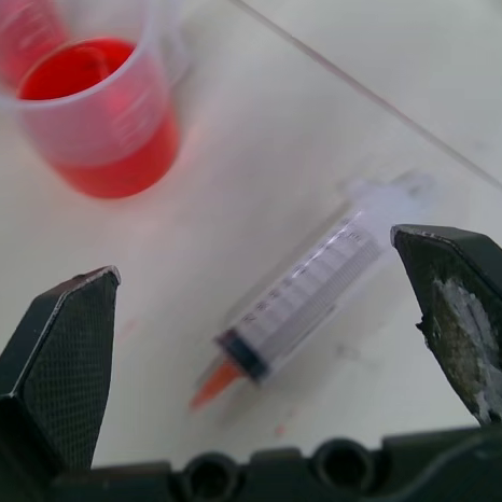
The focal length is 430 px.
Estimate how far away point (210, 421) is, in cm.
21.6
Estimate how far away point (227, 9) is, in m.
0.305
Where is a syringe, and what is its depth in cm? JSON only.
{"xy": [310, 292], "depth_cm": 22.9}
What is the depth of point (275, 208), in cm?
25.9
